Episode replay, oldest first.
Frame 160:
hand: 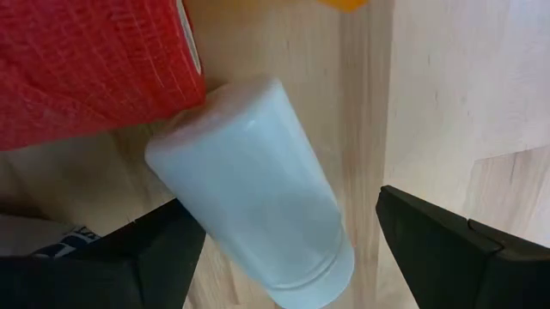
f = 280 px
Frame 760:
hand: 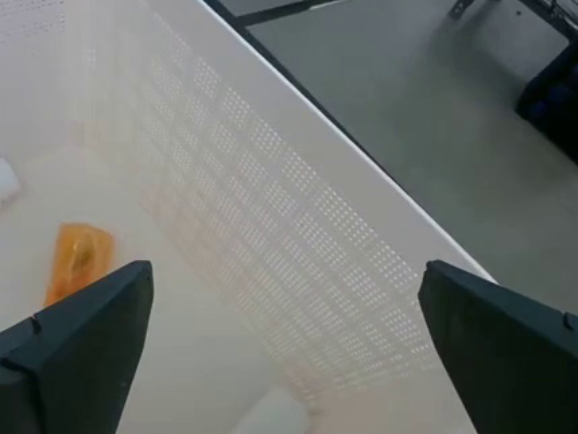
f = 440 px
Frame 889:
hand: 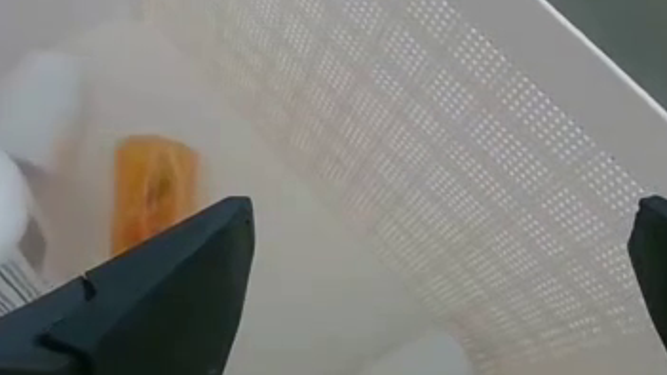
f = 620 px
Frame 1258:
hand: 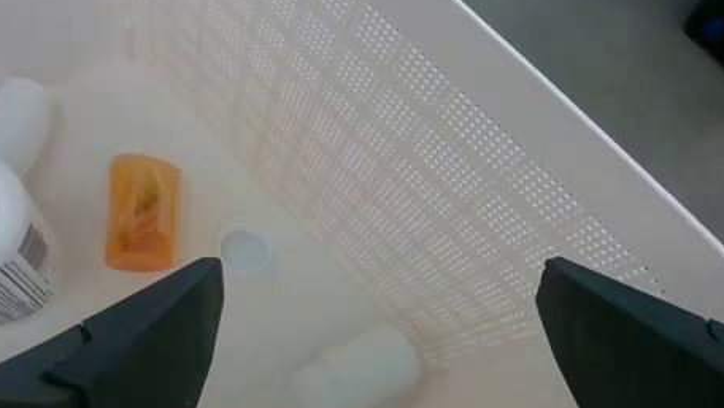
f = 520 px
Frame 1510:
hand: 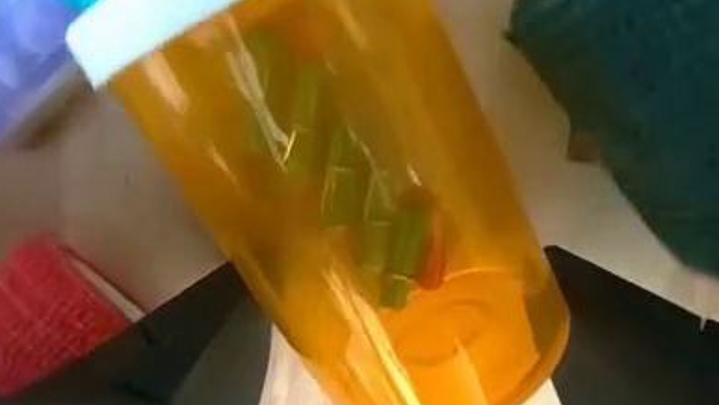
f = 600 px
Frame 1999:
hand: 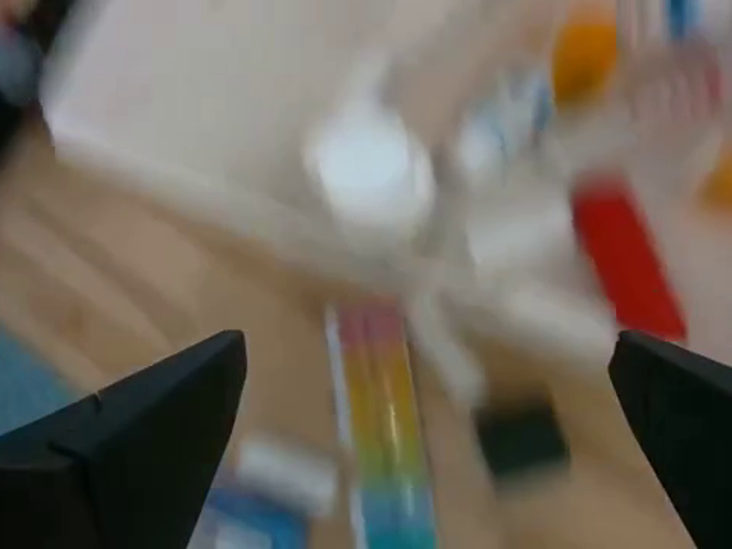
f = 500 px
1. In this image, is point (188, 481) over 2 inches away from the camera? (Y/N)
Y
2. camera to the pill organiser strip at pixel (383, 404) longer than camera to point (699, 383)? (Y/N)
Y
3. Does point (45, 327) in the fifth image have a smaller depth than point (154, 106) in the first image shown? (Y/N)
N
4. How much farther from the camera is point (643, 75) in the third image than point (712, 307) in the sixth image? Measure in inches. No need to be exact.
54
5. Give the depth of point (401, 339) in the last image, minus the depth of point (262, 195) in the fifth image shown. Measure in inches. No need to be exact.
11
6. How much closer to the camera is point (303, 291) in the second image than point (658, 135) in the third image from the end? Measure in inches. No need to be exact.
60
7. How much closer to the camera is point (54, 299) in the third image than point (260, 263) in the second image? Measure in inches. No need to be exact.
9
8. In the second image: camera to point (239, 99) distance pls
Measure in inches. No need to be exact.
10
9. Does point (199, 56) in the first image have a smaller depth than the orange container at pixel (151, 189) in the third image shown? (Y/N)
Y
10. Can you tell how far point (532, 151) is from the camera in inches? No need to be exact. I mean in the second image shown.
85
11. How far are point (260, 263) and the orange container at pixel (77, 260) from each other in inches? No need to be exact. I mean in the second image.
5
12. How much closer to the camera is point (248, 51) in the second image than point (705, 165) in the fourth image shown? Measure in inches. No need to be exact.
63
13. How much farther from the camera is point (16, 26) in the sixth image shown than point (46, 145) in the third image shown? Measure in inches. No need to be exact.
7
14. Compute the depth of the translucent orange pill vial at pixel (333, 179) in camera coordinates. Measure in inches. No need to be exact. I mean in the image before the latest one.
3
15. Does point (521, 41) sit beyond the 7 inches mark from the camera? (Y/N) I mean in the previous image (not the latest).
N
